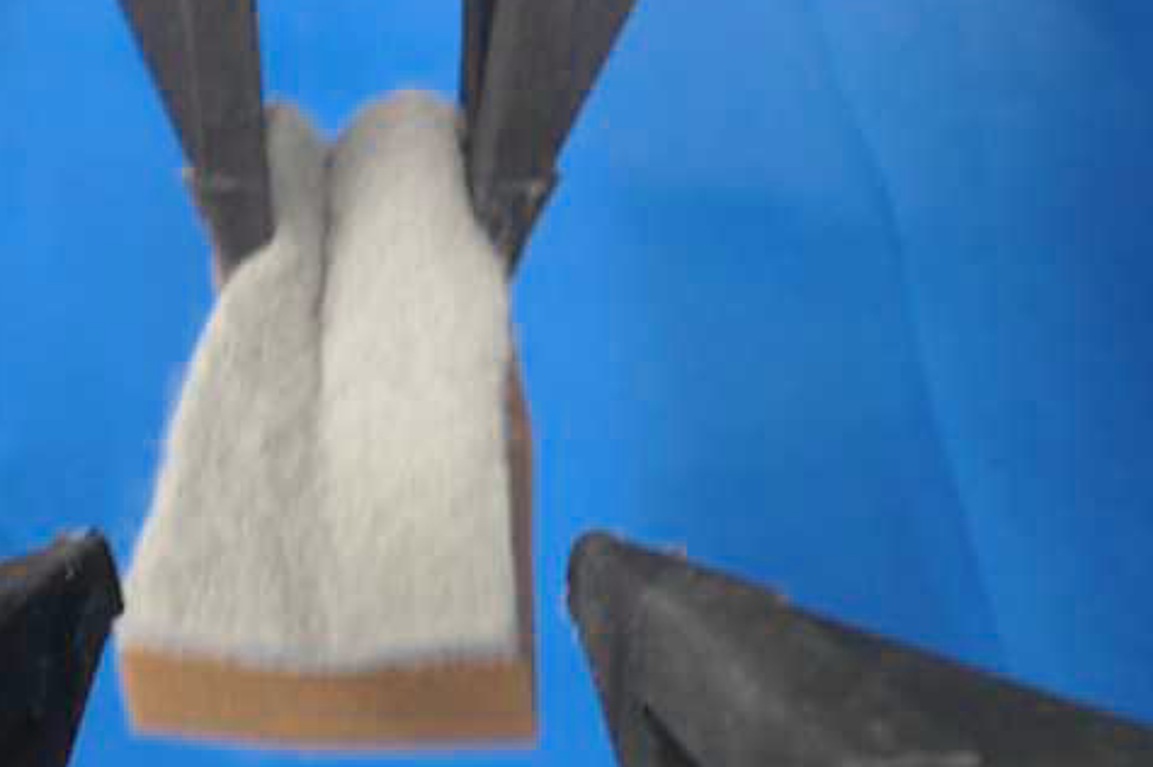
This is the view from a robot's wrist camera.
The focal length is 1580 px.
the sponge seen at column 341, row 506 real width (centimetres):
5.0
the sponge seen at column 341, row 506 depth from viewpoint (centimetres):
22.4
